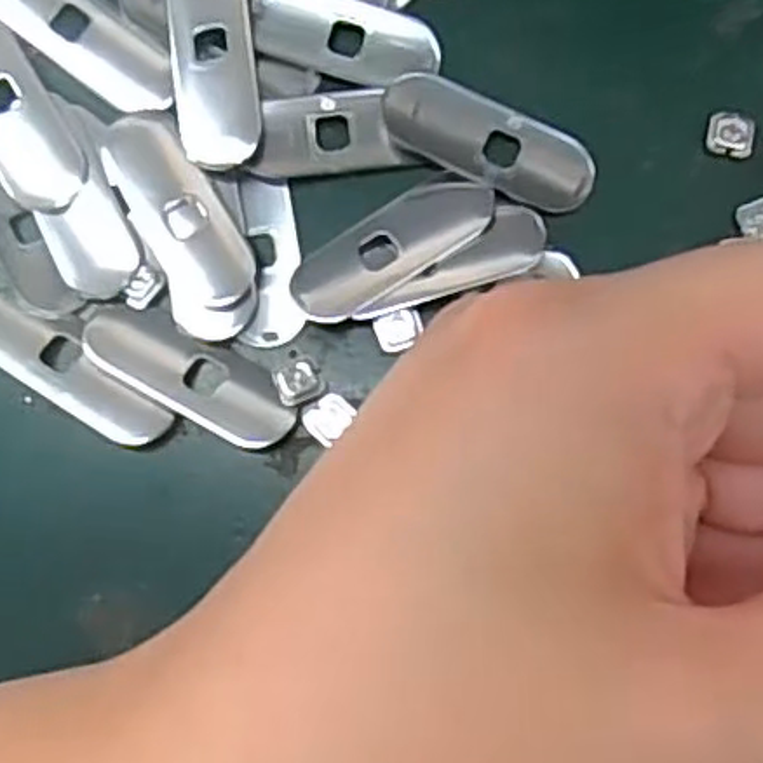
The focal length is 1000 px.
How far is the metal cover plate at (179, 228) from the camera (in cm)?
22.8
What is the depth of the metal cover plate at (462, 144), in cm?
23.0
